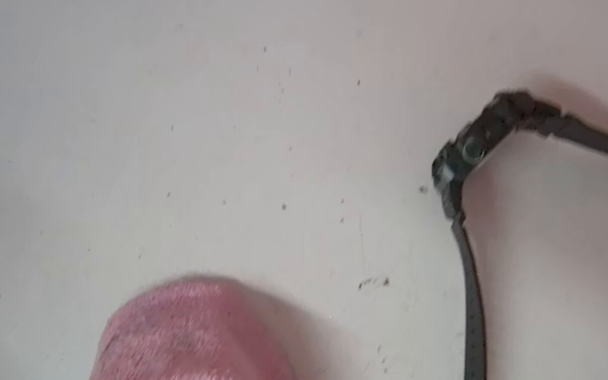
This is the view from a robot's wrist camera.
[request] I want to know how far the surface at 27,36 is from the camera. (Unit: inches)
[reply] 15.1 inches.
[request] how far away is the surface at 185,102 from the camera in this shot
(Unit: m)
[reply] 0.334 metres.
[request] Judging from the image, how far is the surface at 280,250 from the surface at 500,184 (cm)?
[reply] 12.8 centimetres.
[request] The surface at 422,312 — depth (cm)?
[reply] 25.7 centimetres.
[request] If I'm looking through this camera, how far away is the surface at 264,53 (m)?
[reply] 0.327 metres.
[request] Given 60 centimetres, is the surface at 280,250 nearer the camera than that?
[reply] Yes.
